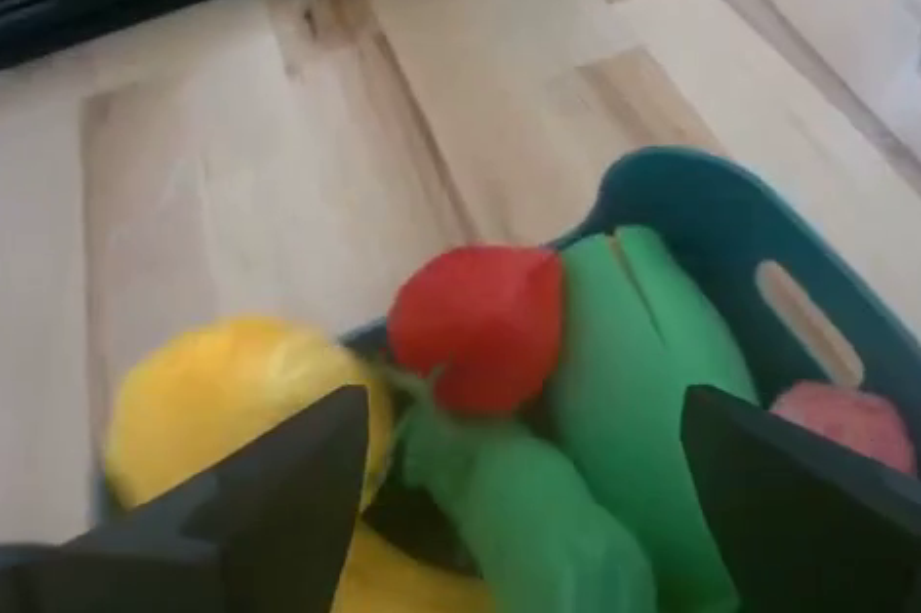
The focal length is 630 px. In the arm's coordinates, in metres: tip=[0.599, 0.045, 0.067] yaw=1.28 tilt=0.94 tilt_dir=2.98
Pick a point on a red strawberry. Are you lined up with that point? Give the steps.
Red strawberry: pixel (477, 303)
Where the gripper would land, going straight down: (546, 455)
Error right in the image ≈ -0.012 m
Error up in the image ≈ 0.027 m
Image right, in the arm's axes = (cos(yaw), sin(yaw)) = (cos(1.28), sin(1.28)) = (0.287, 0.958)
Image up, in the arm's axes = (-sin(yaw), cos(yaw)) = (-0.958, 0.287)
Move = error right × image right + error up × image up = -0.012 × (0.287, 0.958) + 0.027 × (-0.958, 0.287) = (-0.029, -0.004) m
New position = tip + move = (0.599, 0.045) + (-0.029, -0.004) = (0.570, 0.041) m
Distance to move = √((-0.029)² + (-0.004)²) = 0.029 m
Lined up (within 0.02 m)? 0.029 ≥ 0.02, so no
